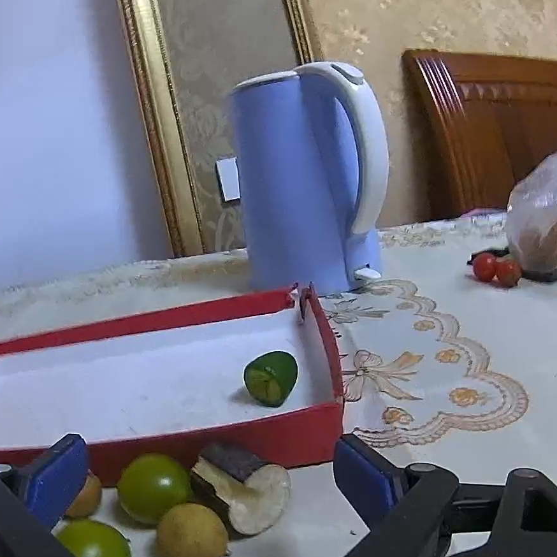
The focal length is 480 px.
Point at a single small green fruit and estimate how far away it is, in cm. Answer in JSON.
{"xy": [269, 378], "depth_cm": 28.9}
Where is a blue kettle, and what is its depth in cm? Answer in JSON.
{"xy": [300, 184], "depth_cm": 44.8}
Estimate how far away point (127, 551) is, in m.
0.182
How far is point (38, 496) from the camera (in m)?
0.100
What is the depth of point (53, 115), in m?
1.002
